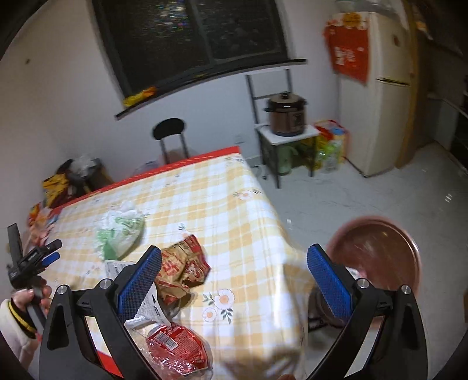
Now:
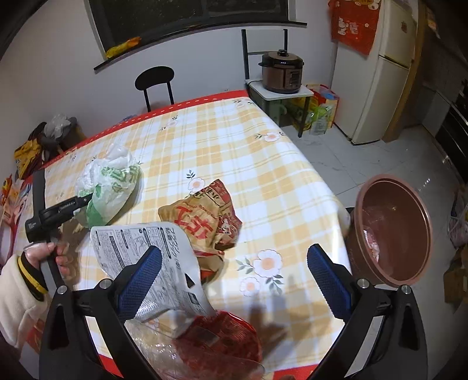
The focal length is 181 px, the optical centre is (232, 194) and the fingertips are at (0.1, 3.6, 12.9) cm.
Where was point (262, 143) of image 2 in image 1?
[237, 202]
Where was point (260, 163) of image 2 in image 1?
[232, 219]
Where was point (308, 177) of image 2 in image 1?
[265, 232]
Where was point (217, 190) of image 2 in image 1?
[189, 242]
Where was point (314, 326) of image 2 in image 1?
[251, 351]
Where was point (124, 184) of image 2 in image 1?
[132, 230]
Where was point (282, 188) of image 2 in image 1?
[244, 242]
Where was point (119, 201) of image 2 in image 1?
[128, 242]
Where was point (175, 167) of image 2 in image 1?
[171, 220]
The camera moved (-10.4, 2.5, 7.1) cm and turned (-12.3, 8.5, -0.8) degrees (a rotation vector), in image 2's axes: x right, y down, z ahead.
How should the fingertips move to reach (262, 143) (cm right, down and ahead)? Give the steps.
Same point in image 1: (237, 202)
Lens distortion: small
Corrected for the turn = (237, 202) rotated by (12.3, -8.5, 0.8) degrees = (210, 163)
Shift in x = 210 - 262 = -52 px
Pixels from centre = 210 - 232 = -22 px
Depth = (focal length * move right - pixels from centre * move ahead) / shift = (181 * (-10.4) - (-22) * 7.1) / (-52) = (-1882.4 - (-156.2)) / (-52) = -1726.2 / (-52) = 33.2 cm
Right of the camera: about 5.7 cm
Down from the camera: about -9.7 cm
Offset = (right, down, depth) - fingertips = (5.7, -9.7, 33.2) - (0.1, 3.6, 12.9) = (5.6, -13.3, 20.3) cm
Between the fingers? no
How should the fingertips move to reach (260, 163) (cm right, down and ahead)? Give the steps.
Same point in image 1: (232, 219)
Lens distortion: small
Corrected for the turn = (232, 219) rotated by (12.3, -8.5, 0.8) degrees = (205, 180)
Shift in x = 205 - 260 = -55 px
Pixels from centre = 205 - 232 = -27 px
Depth = (focal length * move right - pixels from centre * move ahead) / shift = (181 * (-10.4) - (-27) * 7.1) / (-55) = (-1882.4 - (-191.7)) / (-55) = -1690.7 / (-55) = 30.7 cm
Right of the camera: about 4.8 cm
Down from the camera: about -5.4 cm
Offset = (right, down, depth) - fingertips = (4.8, -5.4, 30.7) - (0.1, 3.6, 12.9) = (4.7, -9.0, 17.8) cm
Between the fingers? no
